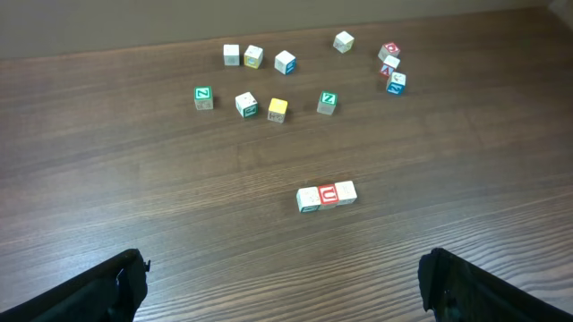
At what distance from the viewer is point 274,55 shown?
24.79 inches

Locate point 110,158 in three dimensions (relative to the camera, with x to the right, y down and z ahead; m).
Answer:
(-0.293, -0.005, 0.480)

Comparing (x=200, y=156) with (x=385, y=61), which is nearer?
(x=200, y=156)

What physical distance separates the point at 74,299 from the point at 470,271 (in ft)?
0.319

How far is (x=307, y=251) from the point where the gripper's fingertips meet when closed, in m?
0.362

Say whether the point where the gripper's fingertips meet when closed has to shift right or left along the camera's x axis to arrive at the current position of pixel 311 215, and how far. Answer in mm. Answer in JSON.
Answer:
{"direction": "right", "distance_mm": 40}

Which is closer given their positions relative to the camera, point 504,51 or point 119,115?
point 119,115

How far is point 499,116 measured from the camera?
0.610 m

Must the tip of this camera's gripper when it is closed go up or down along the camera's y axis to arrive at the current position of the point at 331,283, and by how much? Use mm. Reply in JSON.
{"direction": "down", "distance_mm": 143}

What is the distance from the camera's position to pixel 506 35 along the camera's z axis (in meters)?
0.744

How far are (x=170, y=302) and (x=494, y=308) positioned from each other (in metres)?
0.417

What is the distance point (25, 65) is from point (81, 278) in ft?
2.278

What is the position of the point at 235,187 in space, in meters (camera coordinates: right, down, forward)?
(-0.083, 0.042, 0.478)

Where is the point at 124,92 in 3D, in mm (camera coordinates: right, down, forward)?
(-308, -132, 546)

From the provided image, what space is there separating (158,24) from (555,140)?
846mm

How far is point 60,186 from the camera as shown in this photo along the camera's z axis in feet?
1.478

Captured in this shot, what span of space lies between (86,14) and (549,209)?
911mm

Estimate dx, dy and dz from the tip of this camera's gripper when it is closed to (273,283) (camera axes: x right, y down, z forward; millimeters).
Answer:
(-18, 141, 320)

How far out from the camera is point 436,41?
0.705m

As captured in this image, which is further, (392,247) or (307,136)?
(307,136)

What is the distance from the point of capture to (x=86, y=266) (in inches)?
15.82

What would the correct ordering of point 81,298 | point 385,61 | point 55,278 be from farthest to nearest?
point 385,61, point 55,278, point 81,298

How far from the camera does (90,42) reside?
573mm

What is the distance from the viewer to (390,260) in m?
0.447

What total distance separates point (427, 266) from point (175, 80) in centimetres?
57.8

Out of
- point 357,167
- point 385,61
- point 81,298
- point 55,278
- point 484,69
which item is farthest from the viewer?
point 484,69

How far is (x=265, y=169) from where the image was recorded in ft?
1.634
